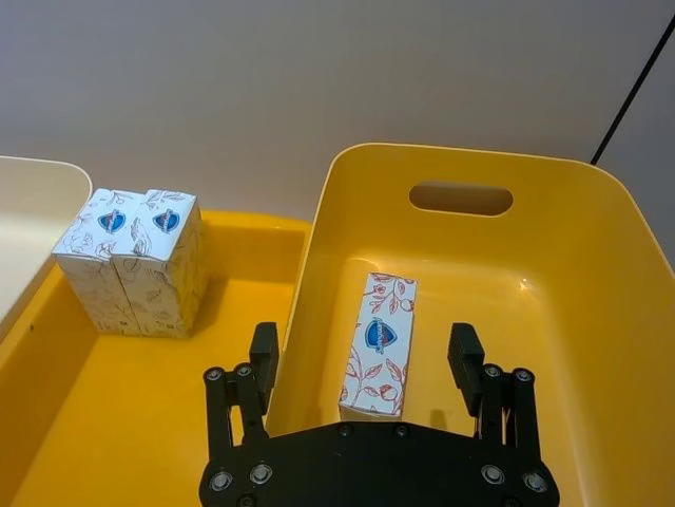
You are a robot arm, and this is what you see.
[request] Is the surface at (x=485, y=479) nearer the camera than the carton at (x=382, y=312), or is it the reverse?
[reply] the surface at (x=485, y=479)
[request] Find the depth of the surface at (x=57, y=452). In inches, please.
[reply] 11 inches
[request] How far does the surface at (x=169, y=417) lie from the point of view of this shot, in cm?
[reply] 29 centimetres
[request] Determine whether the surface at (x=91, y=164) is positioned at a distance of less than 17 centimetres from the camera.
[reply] no
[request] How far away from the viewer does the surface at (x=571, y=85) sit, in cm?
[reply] 26 centimetres
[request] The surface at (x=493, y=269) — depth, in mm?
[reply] 370 millimetres
